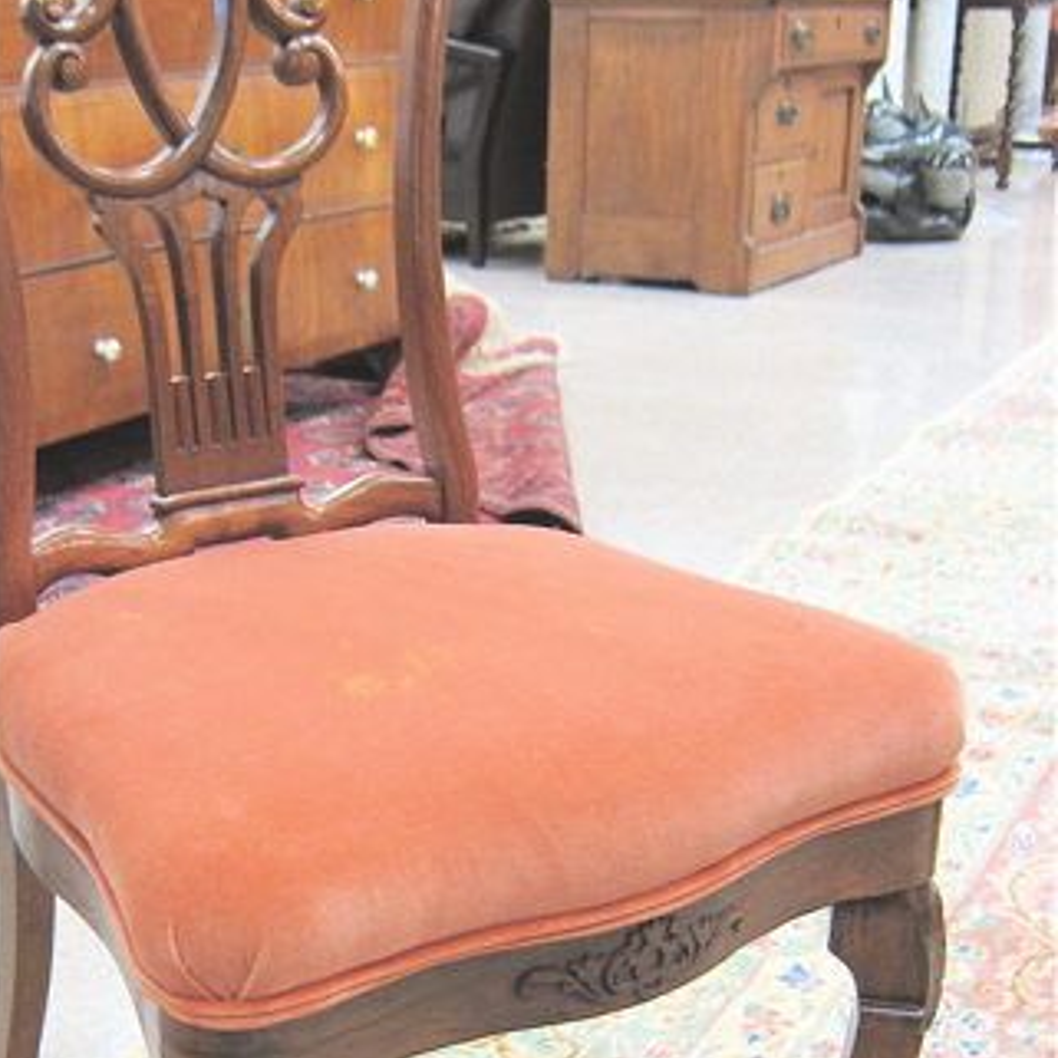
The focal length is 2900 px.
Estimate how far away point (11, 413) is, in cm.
198.4
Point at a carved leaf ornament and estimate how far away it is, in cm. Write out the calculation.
Location: (634, 960)
Edge pixels: (525, 1000), (739, 924)
Span in pixels = √((739 − 525)² + (1000 − 924)²) = 227 px
Physical span ≈ 13.4 cm
Distance = focal length × physical span ÷ span in pixels = 2900 × 13.4 ÷ 227 = 171.2 cm
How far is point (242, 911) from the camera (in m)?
1.554
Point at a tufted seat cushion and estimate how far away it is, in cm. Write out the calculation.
Location: (440, 749)
Edge pixels: (4, 776), (960, 710)
Span in pixels = √((960 − 4)² + (776 − 710)²) = 958 px
Physical span ≈ 56.7 cm
Distance = focal length × physical span ÷ span in pixels = 2900 × 56.7 ÷ 958 = 171.6 cm
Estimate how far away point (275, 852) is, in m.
1.578
